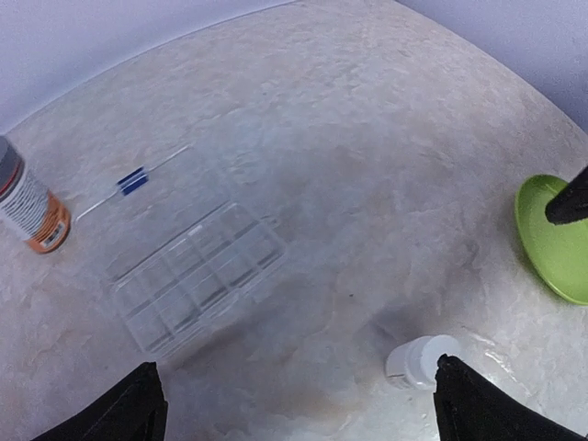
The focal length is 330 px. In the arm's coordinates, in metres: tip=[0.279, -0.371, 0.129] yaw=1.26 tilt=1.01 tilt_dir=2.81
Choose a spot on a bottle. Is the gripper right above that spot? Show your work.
Bottle: pixel (31, 210)
Going straight down, the gripper lands at: (292, 392)
Gap right in the image ~ -0.208 m
Gap up in the image ~ 0.109 m
Image right, in the arm's axes = (cos(yaw), sin(yaw)) = (cos(1.26), sin(1.26)) = (0.306, 0.952)
Image up, in the arm's axes = (-sin(yaw), cos(yaw)) = (-0.952, 0.306)
Move = gap right * image right + gap up * image up = -0.208 * (0.306, 0.952) + 0.109 * (-0.952, 0.306) = (-0.167, -0.165) m
Target = tip + move = (0.279, -0.371) + (-0.167, -0.165) = (0.112, -0.536) m
Length of the move = sqrt((-0.167)**2 + (-0.165)**2) = 0.235 m
Lined up (within 0.02 m)? 0.235 >= 0.02, so no
